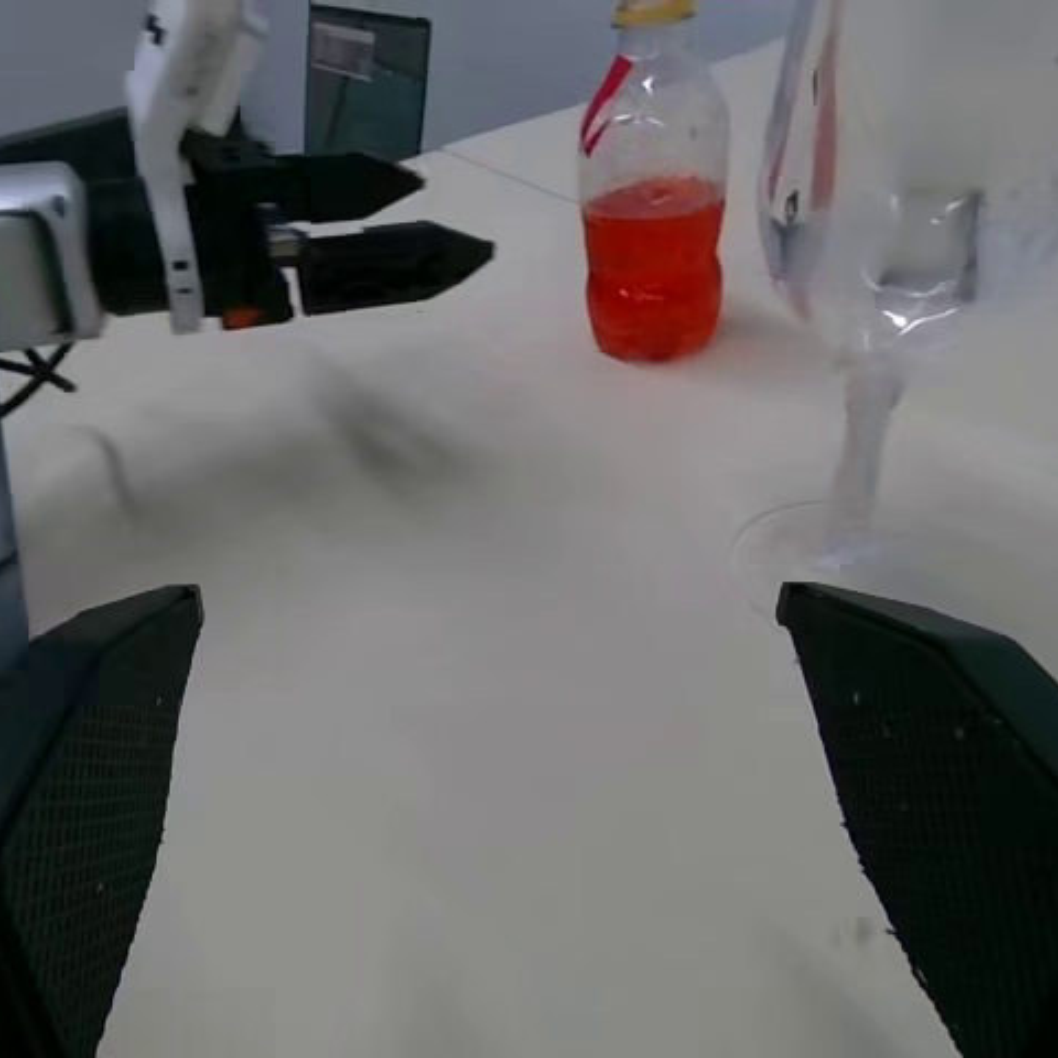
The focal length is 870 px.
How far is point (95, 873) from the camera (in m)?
0.071
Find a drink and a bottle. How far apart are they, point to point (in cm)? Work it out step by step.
Drink: at (653, 230), depth ≈ 35.6 cm
Bottle: at (653, 144), depth ≈ 34.0 cm
Difference across the image ≈ 2.9 cm
Depth difference = 35.6 − 34.0 = 1.6 cm
Total distance = √(difference across the image² + depth difference²) = √(2.9² + 1.6²) = 3.3 cm
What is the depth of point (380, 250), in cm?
30.7
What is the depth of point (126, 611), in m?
0.088
